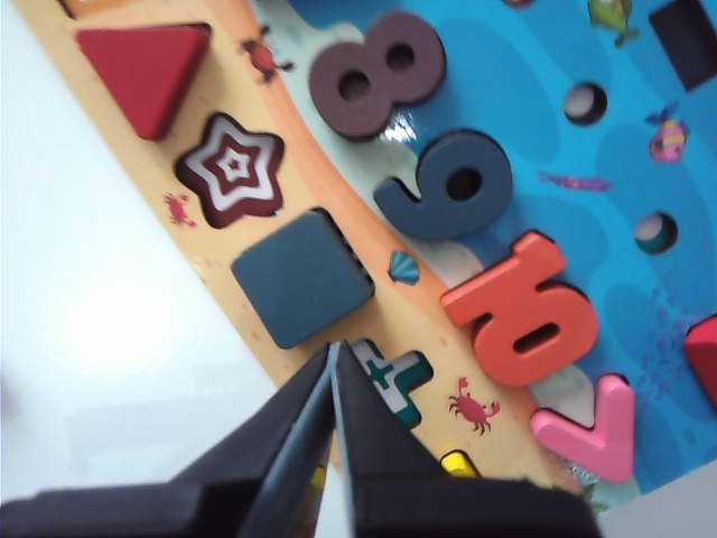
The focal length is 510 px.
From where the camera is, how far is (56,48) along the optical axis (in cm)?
15.4

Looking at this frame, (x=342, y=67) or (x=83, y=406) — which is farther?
(x=83, y=406)

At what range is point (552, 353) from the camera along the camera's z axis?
0.154 meters

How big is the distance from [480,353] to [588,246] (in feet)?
0.151

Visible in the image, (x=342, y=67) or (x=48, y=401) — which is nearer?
(x=342, y=67)

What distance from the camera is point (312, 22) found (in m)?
0.147

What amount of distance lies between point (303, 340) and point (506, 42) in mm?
105

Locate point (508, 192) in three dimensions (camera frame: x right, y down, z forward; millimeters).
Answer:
(41, -21, 146)

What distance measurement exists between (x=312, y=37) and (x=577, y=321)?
0.114 metres

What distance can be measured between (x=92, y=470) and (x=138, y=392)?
2.9 cm

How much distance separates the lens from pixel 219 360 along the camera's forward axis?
0.166 m

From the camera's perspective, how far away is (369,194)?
6.11 inches

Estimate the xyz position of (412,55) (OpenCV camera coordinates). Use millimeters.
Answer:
(13, -59, 144)

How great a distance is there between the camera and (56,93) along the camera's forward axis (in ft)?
0.509

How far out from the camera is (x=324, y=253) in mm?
152

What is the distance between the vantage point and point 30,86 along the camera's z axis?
15.5cm

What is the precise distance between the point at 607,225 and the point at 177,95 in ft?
0.436

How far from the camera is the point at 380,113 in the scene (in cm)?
14.4

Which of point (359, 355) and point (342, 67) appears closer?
point (342, 67)

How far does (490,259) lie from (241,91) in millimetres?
90

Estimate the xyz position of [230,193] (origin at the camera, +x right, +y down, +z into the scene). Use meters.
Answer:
(-0.043, -0.023, 0.161)
